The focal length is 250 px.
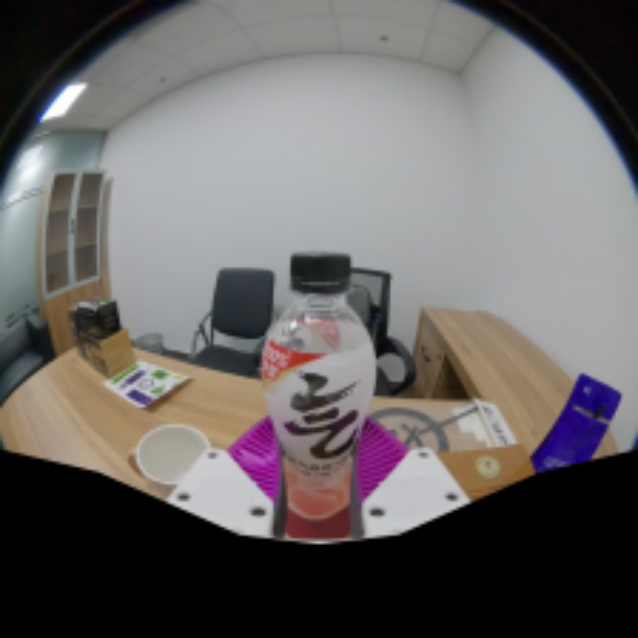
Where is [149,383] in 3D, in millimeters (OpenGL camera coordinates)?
(-365, -140, -430)

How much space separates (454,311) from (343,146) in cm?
115.6

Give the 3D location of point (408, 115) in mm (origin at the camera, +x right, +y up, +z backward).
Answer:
(580, 1317, -1115)

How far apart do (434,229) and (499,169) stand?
0.606 meters

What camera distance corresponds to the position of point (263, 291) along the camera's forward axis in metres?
1.333

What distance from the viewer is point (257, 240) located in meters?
1.522

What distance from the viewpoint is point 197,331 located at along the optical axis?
1.334m

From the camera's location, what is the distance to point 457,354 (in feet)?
2.110

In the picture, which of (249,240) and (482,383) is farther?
(249,240)

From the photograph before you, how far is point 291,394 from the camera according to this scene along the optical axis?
9.8cm

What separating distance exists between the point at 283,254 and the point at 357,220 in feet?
1.657

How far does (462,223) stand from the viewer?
128.5 cm

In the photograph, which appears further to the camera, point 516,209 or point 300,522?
point 516,209

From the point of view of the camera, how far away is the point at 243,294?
1.354 metres

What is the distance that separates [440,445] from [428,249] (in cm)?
130.8

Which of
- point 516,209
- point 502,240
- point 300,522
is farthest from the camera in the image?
point 502,240

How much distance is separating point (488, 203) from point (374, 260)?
84.1 centimetres

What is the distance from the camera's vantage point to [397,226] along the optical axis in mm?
1366

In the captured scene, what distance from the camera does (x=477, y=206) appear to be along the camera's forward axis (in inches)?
48.37

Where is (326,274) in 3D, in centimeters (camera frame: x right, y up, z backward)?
(0.3, 1.7, -9.7)

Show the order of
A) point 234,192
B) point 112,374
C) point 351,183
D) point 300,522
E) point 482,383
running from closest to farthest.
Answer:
point 300,522 < point 112,374 < point 482,383 < point 351,183 < point 234,192

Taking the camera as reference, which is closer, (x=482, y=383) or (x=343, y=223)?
(x=482, y=383)

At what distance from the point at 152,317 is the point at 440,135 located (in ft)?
8.686
